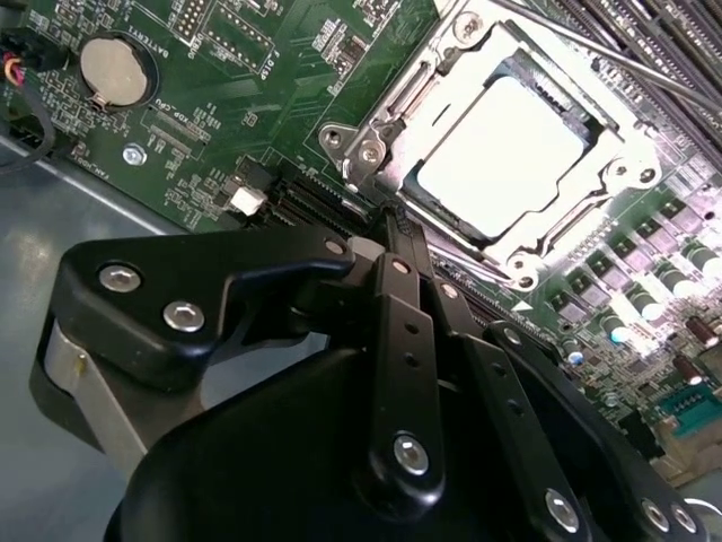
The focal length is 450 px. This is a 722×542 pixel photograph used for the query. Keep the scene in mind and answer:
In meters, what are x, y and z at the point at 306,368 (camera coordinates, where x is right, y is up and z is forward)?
(-0.010, -0.019, 0.083)

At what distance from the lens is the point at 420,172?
14.8 centimetres

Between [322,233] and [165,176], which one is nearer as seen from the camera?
[322,233]

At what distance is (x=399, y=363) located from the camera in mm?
83

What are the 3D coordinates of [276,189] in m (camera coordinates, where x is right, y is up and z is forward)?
(-0.027, 0.026, 0.147)

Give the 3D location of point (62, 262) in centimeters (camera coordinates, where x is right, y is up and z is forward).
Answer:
(-5.0, 0.1, 7.5)

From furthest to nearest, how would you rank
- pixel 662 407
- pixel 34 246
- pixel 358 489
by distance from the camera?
pixel 662 407 → pixel 34 246 → pixel 358 489

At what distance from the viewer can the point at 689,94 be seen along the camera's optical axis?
5.49 inches

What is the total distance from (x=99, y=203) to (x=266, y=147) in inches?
2.50

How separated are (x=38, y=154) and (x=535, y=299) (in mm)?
186

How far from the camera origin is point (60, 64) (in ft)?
0.457

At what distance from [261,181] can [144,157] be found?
0.048 meters

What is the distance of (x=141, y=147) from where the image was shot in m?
0.155

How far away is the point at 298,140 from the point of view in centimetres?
15.3

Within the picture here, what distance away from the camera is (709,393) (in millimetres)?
203

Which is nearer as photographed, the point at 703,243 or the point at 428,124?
the point at 428,124

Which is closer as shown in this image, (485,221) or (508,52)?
(508,52)

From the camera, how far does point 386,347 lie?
8.6 centimetres

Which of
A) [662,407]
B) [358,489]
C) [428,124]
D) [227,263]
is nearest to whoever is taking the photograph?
[358,489]

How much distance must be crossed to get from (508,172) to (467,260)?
0.039 metres

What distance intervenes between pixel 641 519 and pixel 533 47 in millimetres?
122

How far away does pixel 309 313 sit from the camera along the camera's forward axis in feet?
0.366

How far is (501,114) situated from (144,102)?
0.377 feet
